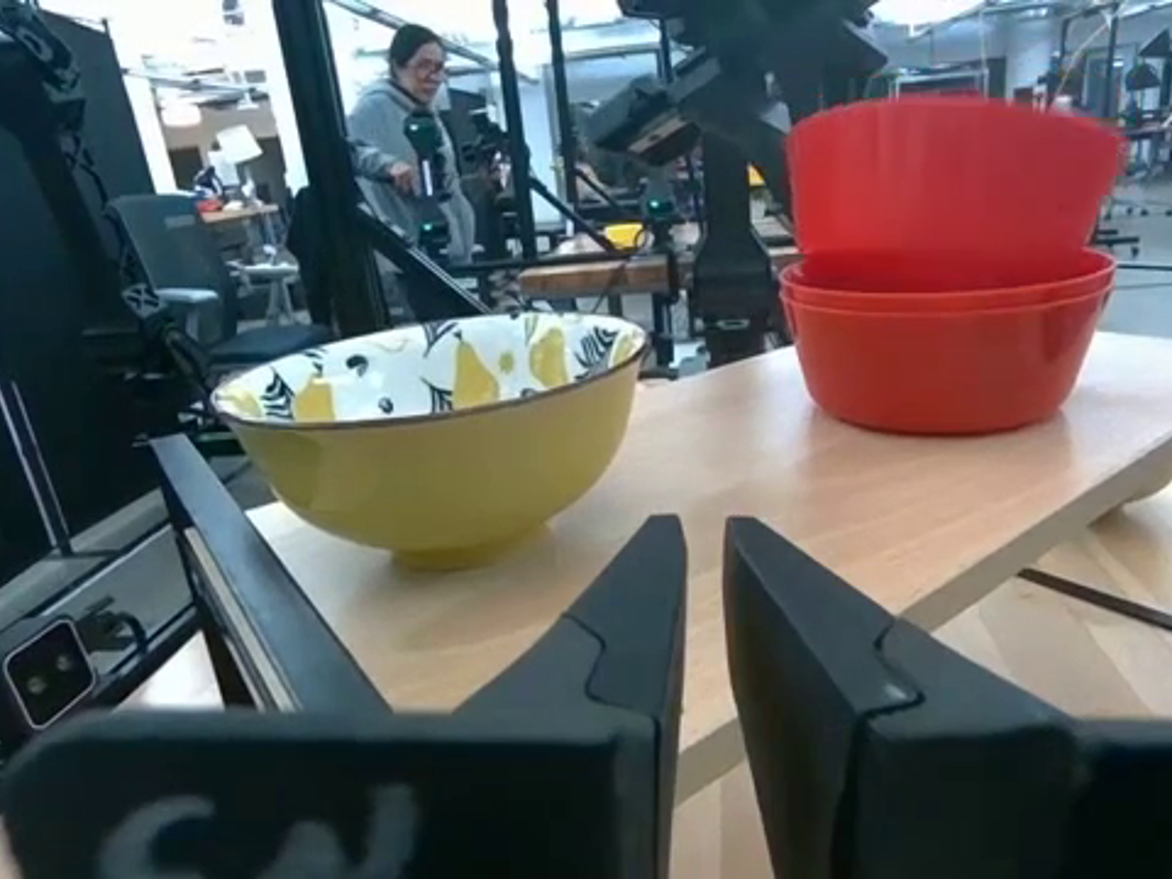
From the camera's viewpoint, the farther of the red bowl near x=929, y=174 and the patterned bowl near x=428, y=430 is the red bowl.
